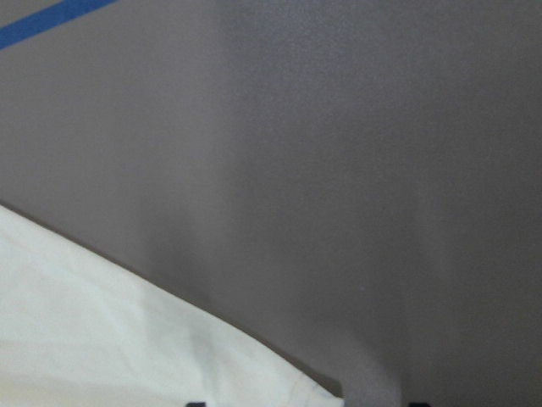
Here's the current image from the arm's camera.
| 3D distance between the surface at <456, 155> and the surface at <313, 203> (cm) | 5.7 |
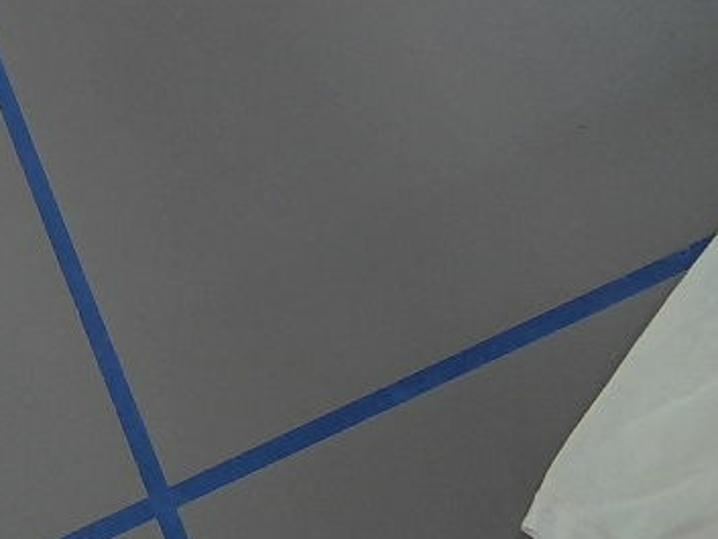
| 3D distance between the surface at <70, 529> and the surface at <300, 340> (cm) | 13.6 |
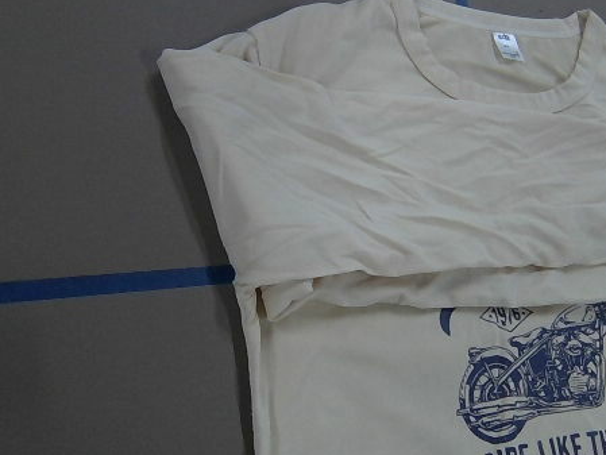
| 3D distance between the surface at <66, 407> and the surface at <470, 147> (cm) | 28.7 |
